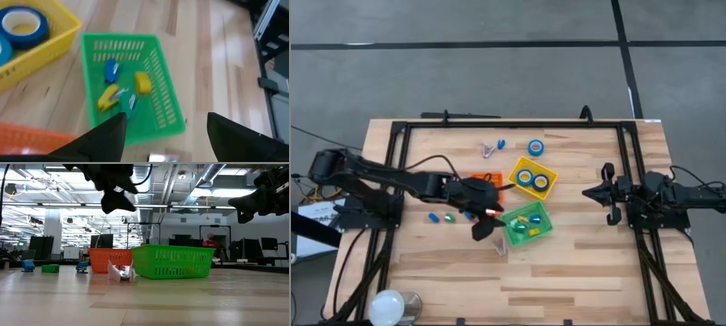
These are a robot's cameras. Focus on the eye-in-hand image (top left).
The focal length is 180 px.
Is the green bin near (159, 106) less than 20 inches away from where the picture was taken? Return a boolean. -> True
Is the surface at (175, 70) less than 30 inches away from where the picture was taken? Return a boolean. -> True
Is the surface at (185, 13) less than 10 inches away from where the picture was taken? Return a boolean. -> False
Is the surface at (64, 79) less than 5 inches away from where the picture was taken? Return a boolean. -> False
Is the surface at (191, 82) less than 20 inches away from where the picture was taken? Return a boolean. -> True
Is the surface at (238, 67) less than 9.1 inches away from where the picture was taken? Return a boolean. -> False
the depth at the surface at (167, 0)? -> I'd estimate 16.5 inches.
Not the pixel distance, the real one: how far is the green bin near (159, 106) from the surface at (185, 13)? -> Roughly 10.3 inches in a straight line.
